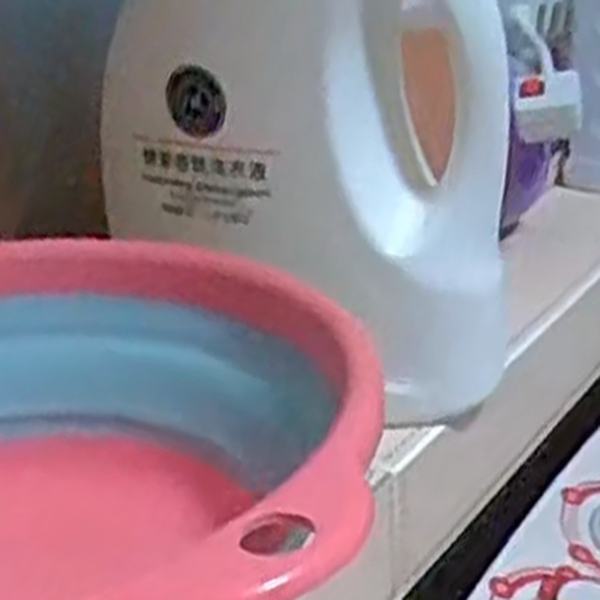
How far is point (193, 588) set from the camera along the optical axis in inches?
12.41

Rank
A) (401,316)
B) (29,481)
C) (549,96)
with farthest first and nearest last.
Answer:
(549,96) → (401,316) → (29,481)

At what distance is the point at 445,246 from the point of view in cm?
57.2

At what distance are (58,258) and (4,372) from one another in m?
0.052

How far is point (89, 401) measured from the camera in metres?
0.531

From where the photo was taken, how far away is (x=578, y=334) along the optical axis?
0.875 metres

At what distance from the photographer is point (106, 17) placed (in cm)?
58.2

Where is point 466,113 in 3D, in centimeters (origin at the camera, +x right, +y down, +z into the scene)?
(7.6, -8.6, 58.5)

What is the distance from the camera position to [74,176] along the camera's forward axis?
622 millimetres

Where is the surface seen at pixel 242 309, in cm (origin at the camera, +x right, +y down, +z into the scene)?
(-2.2, 0.4, 49.6)

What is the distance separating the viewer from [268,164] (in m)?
0.560

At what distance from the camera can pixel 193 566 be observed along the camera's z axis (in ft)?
1.056

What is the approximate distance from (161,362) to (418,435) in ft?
0.419

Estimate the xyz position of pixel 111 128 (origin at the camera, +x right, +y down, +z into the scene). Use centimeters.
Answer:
(-8.8, -8.1, 60.2)

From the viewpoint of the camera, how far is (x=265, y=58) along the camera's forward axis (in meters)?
0.545

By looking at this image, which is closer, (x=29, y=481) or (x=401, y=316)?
(x=29, y=481)

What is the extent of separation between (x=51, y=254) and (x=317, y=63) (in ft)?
0.454

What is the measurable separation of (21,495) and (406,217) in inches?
7.95

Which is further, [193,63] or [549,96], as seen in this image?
[549,96]

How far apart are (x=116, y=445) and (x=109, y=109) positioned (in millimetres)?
166

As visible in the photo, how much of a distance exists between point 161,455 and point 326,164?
0.472 ft

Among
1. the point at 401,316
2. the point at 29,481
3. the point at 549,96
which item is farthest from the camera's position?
the point at 549,96
